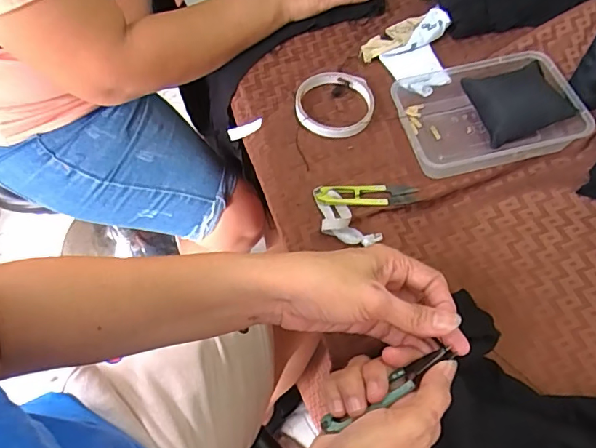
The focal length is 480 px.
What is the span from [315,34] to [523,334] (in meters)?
0.41

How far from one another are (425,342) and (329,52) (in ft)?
1.23

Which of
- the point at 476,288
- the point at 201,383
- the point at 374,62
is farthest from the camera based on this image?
the point at 374,62

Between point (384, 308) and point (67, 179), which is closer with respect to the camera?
point (384, 308)

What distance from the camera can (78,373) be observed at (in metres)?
0.46

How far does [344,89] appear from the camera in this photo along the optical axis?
542mm

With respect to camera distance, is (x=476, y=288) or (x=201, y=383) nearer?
(x=476, y=288)

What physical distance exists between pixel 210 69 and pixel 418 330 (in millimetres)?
395

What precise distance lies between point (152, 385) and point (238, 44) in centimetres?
38.6

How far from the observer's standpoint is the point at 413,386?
324mm

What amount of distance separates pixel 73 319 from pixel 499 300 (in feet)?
1.15

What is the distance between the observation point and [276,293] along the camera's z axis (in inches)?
12.13

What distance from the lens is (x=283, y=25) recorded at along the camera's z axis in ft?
1.92

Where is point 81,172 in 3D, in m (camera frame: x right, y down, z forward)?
(-0.299, -0.072, 0.660)

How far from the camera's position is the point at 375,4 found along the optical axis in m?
0.60

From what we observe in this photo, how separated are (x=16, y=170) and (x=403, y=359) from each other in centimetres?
60.0

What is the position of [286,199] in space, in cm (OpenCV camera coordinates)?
(-1.1, -2.4, 47.7)

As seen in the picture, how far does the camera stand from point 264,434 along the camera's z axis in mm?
568

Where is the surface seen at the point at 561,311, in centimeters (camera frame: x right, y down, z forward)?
(23.5, 7.8, 42.6)

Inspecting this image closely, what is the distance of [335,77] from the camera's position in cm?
54.0

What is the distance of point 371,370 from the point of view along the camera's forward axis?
331 millimetres

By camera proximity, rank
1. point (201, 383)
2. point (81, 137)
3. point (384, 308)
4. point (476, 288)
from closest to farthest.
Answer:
point (384, 308), point (476, 288), point (201, 383), point (81, 137)

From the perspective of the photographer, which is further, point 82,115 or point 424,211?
point 82,115
